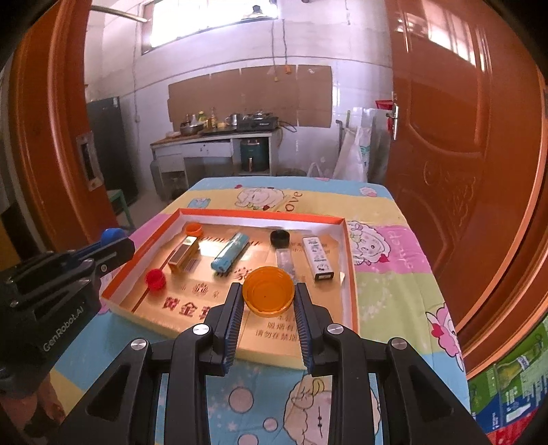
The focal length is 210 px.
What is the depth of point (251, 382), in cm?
15.9
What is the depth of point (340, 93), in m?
1.637
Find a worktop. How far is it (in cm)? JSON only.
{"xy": [394, 294], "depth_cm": 23.0}
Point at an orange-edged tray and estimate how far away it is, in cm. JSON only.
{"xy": [351, 270], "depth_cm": 23.3}
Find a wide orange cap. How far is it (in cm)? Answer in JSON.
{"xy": [269, 291], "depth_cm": 11.9}
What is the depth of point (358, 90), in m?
1.572
